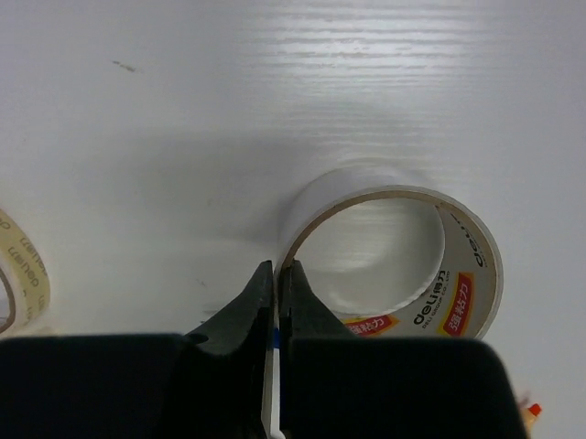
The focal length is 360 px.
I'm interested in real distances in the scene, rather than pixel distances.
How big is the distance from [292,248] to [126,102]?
10.2 centimetres

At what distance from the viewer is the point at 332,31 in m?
0.157

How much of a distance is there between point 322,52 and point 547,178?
0.126 meters

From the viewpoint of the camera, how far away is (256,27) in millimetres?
156

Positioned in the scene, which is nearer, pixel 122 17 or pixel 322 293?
pixel 122 17

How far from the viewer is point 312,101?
0.540 feet

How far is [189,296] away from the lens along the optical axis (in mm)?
189

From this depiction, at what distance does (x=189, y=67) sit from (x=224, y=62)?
0.051ft

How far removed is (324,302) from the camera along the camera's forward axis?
192 millimetres

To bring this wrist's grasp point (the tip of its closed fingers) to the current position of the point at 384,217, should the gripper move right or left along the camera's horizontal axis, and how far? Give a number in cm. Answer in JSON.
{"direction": "right", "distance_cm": 5.0}

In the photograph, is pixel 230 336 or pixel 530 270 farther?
pixel 530 270

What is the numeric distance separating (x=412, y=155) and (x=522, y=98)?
0.057m

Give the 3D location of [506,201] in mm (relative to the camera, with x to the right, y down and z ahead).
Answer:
(107, -10, 180)

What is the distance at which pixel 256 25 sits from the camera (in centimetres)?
15.5

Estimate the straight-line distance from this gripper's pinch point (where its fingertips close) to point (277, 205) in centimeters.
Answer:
3.9

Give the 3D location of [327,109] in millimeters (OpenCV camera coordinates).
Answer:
(15, -52, 166)

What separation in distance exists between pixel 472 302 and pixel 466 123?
83mm

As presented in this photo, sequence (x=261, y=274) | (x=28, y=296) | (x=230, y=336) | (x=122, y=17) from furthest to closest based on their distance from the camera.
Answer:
(x=28, y=296) > (x=122, y=17) > (x=261, y=274) > (x=230, y=336)

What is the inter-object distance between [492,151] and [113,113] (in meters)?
0.179

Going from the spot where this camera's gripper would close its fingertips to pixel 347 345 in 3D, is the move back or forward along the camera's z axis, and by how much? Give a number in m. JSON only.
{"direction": "back", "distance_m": 0.116}

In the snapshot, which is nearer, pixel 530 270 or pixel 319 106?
pixel 319 106

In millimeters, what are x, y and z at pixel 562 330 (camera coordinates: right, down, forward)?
(152, 61, 202)

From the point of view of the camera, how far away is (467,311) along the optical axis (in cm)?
16.1

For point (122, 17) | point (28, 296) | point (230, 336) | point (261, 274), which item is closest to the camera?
point (230, 336)

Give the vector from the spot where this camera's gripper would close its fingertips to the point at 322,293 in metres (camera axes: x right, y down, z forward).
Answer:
(0.020, 0.018, 0.041)

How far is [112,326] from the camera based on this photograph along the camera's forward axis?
0.632ft

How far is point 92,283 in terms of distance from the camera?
0.609 feet
